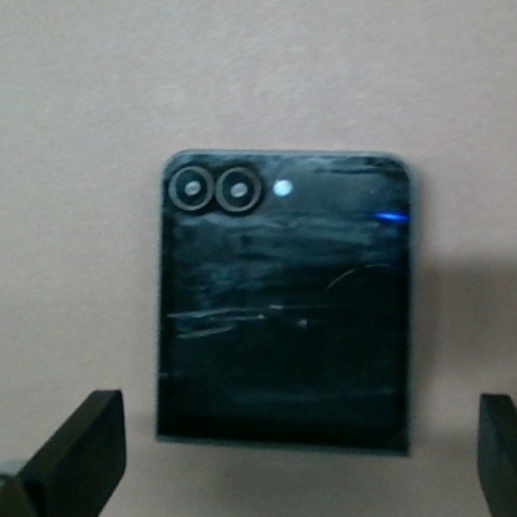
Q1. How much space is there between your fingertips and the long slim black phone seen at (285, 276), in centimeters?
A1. 3.7 cm.

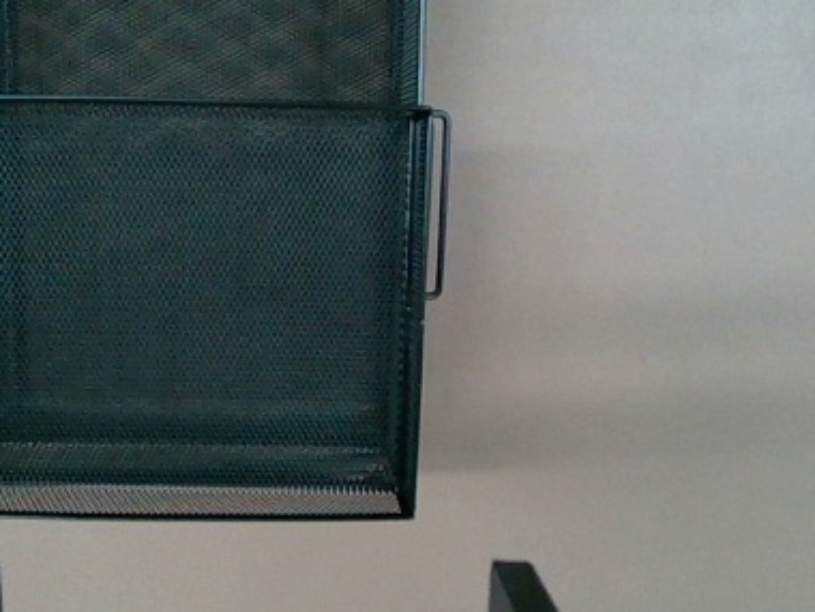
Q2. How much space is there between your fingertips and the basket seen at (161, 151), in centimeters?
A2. 38.7 cm.

